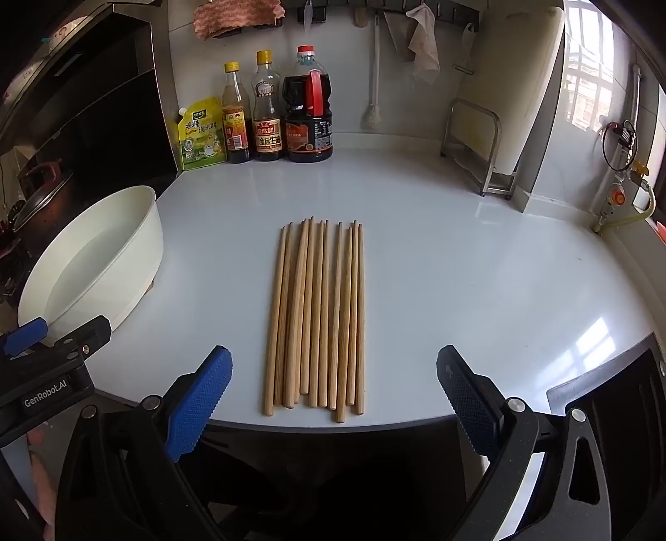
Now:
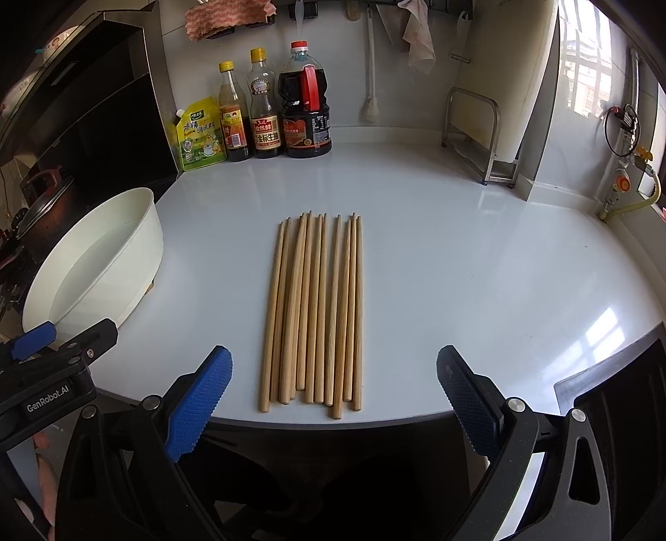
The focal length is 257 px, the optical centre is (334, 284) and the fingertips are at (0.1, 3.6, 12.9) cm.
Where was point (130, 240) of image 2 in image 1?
[132, 239]
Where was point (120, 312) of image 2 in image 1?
[119, 311]
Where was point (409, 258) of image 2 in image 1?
[409, 266]
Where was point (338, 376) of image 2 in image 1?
[341, 381]
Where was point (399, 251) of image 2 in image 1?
[400, 259]
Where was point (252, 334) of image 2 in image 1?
[255, 338]
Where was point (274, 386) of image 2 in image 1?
[278, 390]
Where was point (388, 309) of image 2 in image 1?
[389, 316]
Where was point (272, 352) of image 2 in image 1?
[276, 356]
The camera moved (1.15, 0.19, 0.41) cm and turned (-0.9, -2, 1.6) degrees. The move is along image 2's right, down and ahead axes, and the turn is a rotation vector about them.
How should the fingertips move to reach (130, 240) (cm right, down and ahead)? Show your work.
In image 1: (132, 239)
Lens distortion: too large to triangulate
Estimated depth ≈ 20.7 cm
Right of the camera ≈ -21.9 cm
Down from the camera ≈ -4.7 cm
From the fingertips = (right, down, depth) - fingertips = (-21.9, -4.7, 20.7) - (0.1, 3.6, 12.9) = (-22.0, -8.3, 7.8) cm
Between the fingers? no
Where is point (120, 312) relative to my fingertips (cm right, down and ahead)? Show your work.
In image 1: (119, 311)
Lens distortion: too large to triangulate
Estimated depth ≈ 21.4 cm
Right of the camera ≈ -24.3 cm
Down from the camera ≈ 3.2 cm
From the fingertips = (right, down, depth) - fingertips = (-24.3, 3.2, 21.4) - (0.1, 3.6, 12.9) = (-24.4, -0.4, 8.5) cm
Between the fingers? no
